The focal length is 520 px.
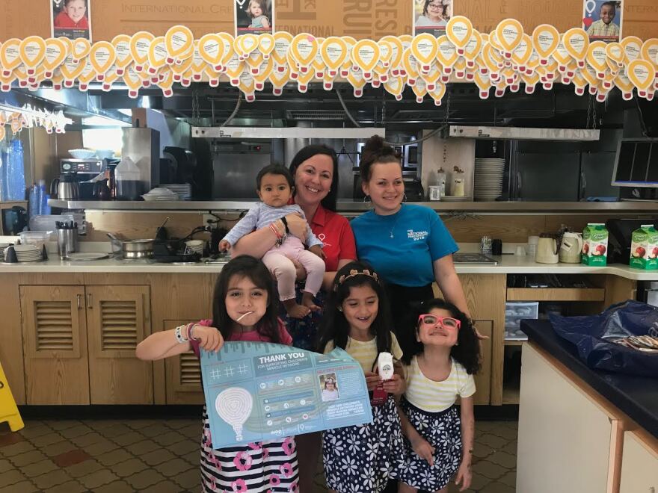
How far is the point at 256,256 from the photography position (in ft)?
6.35

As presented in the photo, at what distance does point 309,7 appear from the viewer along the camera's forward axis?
3012 mm

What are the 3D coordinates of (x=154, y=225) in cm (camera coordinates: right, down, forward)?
(-129, -16, 381)

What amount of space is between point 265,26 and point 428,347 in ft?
7.05

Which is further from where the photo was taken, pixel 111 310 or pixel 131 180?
pixel 131 180

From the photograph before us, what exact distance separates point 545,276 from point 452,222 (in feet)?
2.56

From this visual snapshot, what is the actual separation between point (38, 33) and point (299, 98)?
73.1 inches

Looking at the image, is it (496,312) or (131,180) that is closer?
(496,312)

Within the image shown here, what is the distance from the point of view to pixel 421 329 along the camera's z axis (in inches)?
70.2

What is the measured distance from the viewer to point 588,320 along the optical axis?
1.59m

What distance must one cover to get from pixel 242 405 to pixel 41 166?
16.3ft

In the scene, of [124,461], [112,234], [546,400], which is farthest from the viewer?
[112,234]

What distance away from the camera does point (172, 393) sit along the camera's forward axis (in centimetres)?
319

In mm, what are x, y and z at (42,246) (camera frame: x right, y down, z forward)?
(-1884, 2, 3406)

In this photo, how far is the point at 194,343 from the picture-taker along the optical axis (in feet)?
5.23

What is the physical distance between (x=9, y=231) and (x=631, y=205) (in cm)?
490

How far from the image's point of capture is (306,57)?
119 inches

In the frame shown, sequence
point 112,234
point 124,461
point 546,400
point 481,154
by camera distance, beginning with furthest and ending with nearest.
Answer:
point 481,154 → point 112,234 → point 124,461 → point 546,400

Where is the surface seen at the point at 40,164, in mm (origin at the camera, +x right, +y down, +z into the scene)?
(-3007, -854, 5395)

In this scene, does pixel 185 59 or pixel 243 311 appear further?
pixel 185 59

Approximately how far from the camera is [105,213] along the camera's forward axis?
3807 millimetres

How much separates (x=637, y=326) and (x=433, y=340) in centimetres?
60

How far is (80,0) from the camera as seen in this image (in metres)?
3.03
